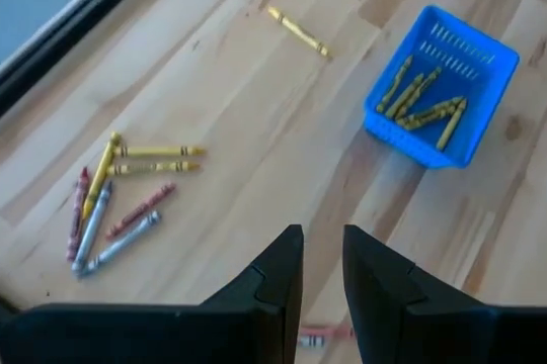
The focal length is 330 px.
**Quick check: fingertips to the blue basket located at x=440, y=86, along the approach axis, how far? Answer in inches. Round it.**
12 in

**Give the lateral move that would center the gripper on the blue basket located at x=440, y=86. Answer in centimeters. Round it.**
16 cm right

